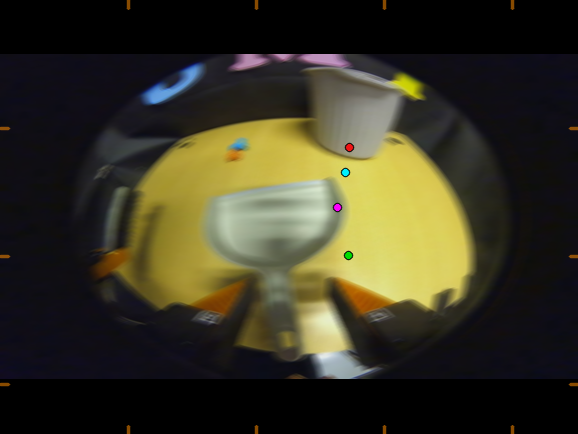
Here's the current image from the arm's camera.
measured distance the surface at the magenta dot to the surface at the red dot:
17.3 centimetres.
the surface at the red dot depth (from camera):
25.2 centimetres.
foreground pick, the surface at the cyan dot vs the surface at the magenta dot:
The surface at the magenta dot.
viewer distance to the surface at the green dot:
18.3 centimetres.
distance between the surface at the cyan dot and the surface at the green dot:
18.4 centimetres.
